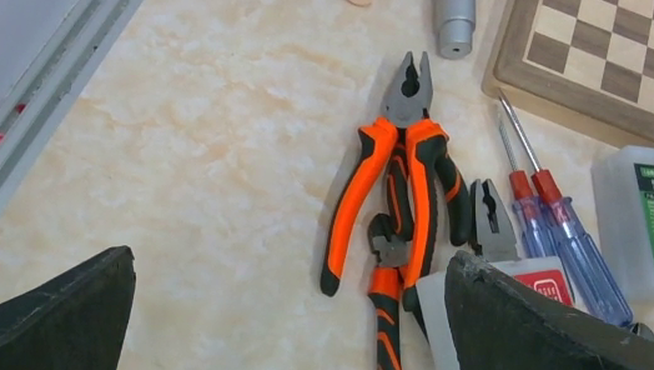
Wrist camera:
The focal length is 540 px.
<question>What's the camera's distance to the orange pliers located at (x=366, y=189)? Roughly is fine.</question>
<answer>15 in</answer>
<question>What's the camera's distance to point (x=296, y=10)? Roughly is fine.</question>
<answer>18 in</answer>
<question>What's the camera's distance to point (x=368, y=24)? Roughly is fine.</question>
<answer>18 in</answer>
